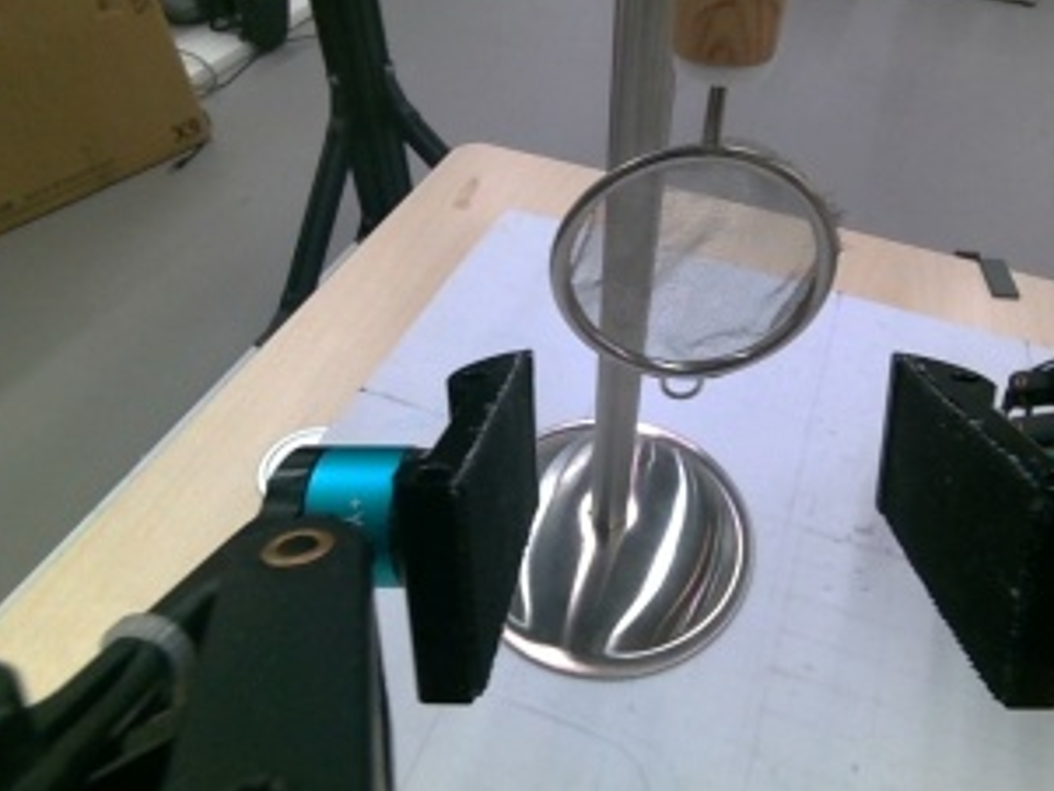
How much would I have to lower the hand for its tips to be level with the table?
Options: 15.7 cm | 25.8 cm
25.8 cm
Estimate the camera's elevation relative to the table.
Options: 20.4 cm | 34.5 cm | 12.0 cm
34.5 cm
